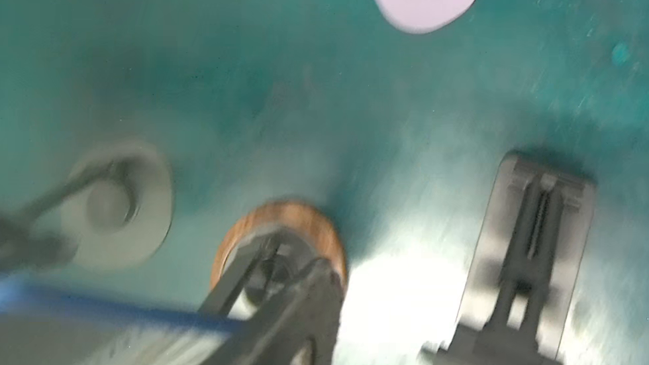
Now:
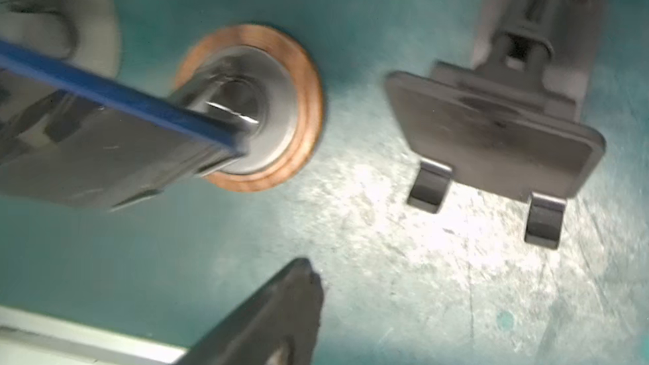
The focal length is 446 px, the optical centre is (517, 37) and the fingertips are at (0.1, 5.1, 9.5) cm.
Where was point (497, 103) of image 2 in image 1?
out of view
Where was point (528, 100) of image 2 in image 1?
[526, 362]
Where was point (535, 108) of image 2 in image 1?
out of view
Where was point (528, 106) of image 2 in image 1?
out of view
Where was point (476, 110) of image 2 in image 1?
out of view
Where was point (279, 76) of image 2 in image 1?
[309, 252]
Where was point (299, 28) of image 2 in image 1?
[330, 207]
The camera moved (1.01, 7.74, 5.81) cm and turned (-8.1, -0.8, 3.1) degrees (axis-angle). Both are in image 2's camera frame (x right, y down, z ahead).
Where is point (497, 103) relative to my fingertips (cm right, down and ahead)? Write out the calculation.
In image 1: out of view, so can't triangulate
Estimated depth ≈ 13.9 cm
Right of the camera ≈ -0.6 cm
Down from the camera ≈ 1.9 cm
From the fingertips = (right, down, depth) - fingertips = (-0.6, 1.9, 13.9) - (0.1, 5.1, 9.5) = (-0.7, -3.2, 4.4) cm
Would the fingertips close on that exact spot? no
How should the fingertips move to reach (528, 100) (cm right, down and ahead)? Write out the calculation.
In image 1: (526, 362)
Lens distortion: small, but non-square pixels can throw off triangulation
Estimated depth ≈ 14.3 cm
Right of the camera = (x - centre x) · depth / focal length = (528 - 517) · 14.3 / 446 = 0.4 cm
Down from the camera = (y - centre y) · depth / focal length = (100 - 37) · 14.3 / 446 = 2.0 cm
From the fingertips = (right, down, depth) - fingertips = (0.4, 2.0, 14.3) - (0.1, 5.1, 9.5) = (0.3, -3.1, 4.8) cm
Would the fingertips close on that exact spot? no
